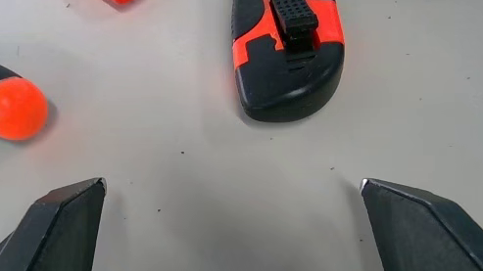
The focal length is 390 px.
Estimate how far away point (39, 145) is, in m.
0.133
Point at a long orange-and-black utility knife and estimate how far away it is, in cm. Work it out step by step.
Location: (287, 31)
Opposite edges: (232, 30), (340, 25)
Apparent size = sqrt((340 - 232)^2 + (30 - 25)^2) = 108 px
True size: about 3.6 cm
Distance from the camera = focal length * true size / apparent size = 390 * 3.6 / 108 = 13.0 cm
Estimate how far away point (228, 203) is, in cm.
11.4
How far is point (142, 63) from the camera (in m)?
0.147
